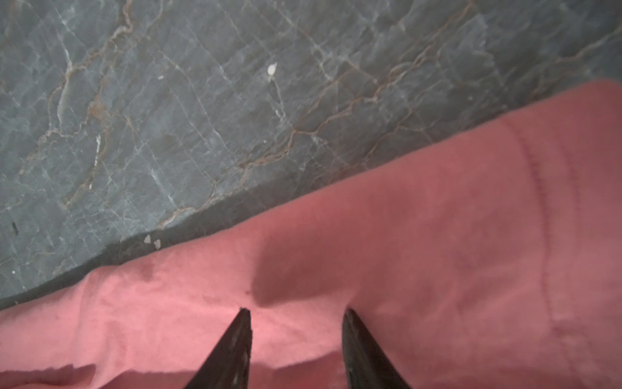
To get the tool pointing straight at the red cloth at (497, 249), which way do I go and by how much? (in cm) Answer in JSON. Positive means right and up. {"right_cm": 6.9, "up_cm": 3.9}
